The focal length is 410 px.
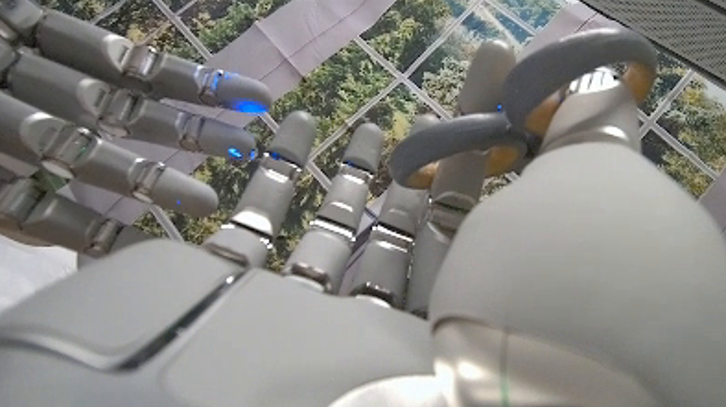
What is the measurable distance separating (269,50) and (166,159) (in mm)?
231

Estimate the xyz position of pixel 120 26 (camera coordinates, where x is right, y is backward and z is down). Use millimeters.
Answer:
(-431, -833, -299)

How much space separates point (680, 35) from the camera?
1.198m

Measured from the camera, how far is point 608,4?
1.328 meters

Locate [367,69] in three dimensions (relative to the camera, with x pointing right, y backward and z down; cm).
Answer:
(1.2, -68.4, -20.5)

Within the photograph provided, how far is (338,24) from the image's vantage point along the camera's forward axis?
73.5 centimetres

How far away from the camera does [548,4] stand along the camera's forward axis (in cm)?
63.8

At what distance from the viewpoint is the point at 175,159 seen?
2.255ft

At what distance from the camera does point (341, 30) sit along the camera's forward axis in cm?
72.9

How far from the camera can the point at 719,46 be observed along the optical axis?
1.126 m

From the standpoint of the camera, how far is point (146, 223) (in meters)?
0.659

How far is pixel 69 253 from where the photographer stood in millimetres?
547

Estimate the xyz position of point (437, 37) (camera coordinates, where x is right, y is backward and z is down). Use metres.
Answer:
(0.128, -0.673, -0.257)
